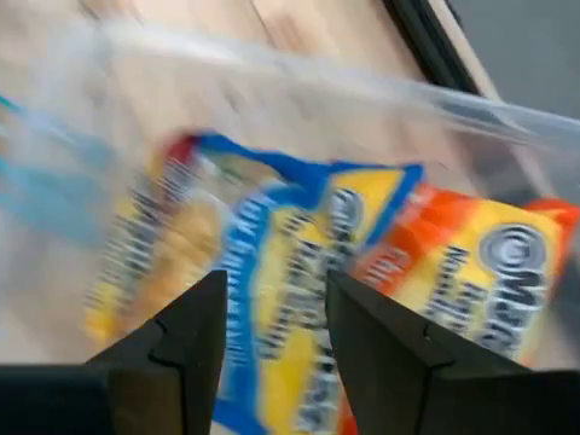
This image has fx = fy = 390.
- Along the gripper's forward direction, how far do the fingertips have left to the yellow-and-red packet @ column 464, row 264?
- ~4.9 cm
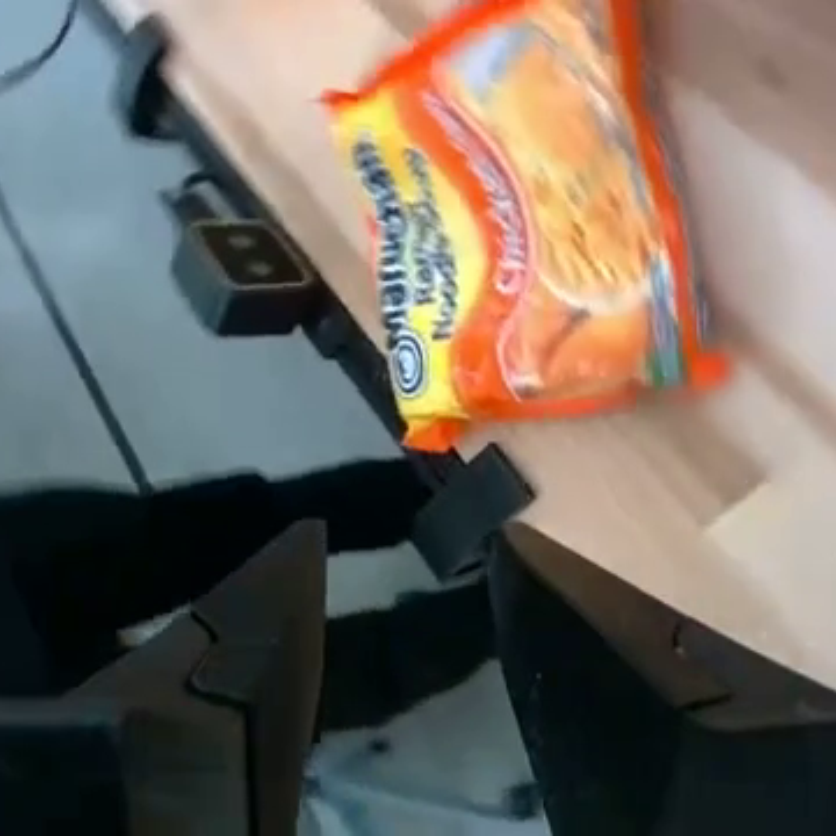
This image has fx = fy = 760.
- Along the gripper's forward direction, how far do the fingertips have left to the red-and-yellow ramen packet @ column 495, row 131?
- ~13.7 cm
